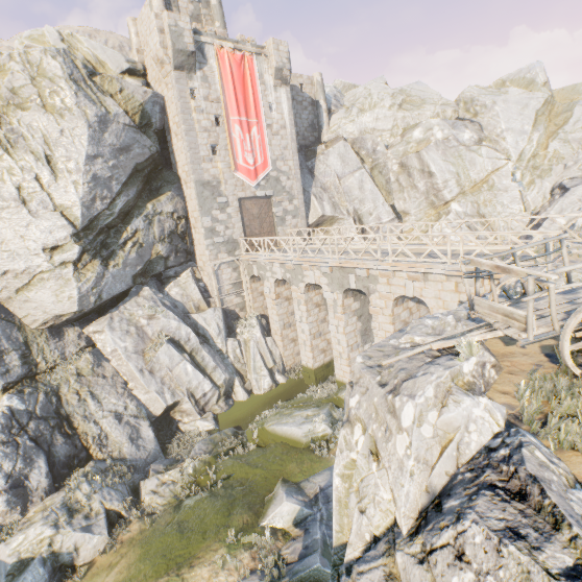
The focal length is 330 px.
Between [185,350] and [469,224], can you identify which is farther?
[469,224]

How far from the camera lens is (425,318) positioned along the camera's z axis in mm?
6708

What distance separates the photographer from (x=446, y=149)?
2801 centimetres

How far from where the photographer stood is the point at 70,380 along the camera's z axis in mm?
16971

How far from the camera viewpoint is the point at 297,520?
11094 mm

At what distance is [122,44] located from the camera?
78192 millimetres

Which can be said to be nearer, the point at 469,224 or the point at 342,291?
the point at 342,291

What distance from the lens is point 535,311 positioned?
5.38 m

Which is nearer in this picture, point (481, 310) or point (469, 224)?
point (481, 310)

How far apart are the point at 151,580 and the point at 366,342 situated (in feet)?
43.2

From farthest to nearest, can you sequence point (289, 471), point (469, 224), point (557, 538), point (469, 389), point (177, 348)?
point (469, 224) → point (177, 348) → point (289, 471) → point (469, 389) → point (557, 538)

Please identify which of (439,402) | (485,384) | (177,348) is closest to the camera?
(439,402)

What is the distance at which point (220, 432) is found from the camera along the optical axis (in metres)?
17.8

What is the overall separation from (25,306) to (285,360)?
14.8 m

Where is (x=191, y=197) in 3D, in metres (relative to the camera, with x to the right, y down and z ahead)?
(-6.62, -6.26, 22.18)

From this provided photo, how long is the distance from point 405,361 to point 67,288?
58.5 feet

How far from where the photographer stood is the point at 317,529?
406 inches

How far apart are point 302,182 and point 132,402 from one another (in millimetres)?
20953

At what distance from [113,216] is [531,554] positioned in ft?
68.5

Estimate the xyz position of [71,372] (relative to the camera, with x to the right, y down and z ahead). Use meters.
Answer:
(-10.99, 4.07, 17.18)

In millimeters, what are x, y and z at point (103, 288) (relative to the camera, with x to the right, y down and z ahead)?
(-10118, -177, 18323)

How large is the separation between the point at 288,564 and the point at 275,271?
14460mm

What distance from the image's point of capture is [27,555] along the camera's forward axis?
1182cm
